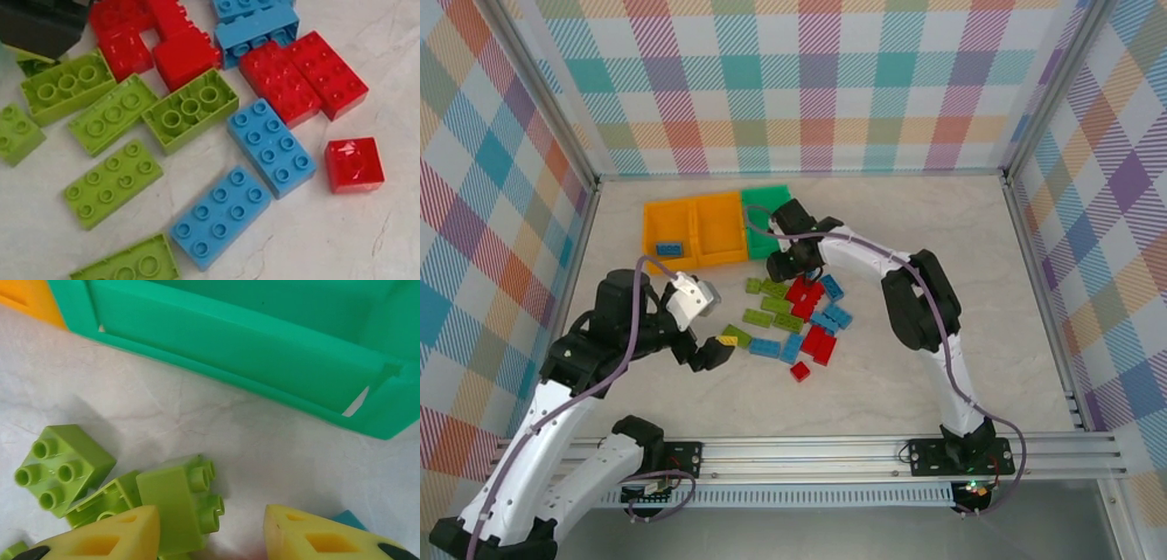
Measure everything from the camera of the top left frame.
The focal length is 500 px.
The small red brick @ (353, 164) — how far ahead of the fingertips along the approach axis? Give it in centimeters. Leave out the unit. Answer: 20.2
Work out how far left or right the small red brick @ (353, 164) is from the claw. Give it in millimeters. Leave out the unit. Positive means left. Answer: -86
